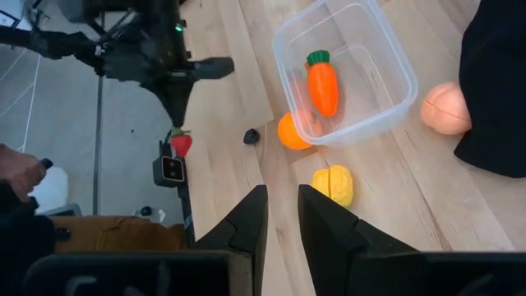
Depth estimate for the orange carrot, please. Use millimeters. Just the number. 342
Edge to edge, how wide is the orange carrot? Use millimeters. Just the number. 38
What's the biggest dimension of the orange carrot? Use millimeters. Just the number. 89
